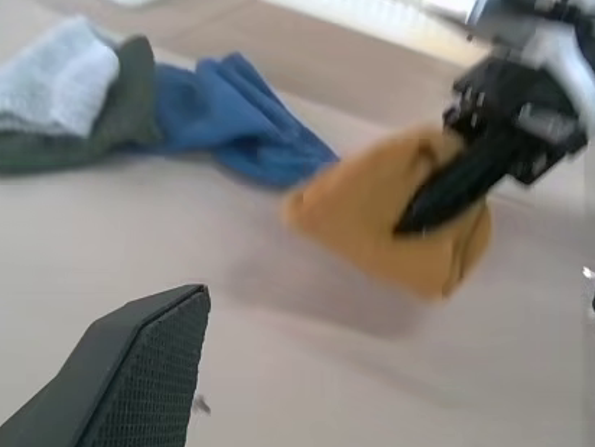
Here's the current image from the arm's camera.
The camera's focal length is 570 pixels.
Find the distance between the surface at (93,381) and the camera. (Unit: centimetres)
about 7.0cm
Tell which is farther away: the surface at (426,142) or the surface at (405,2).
the surface at (405,2)
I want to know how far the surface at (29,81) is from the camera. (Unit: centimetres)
about 34.3cm
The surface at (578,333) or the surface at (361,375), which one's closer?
the surface at (361,375)
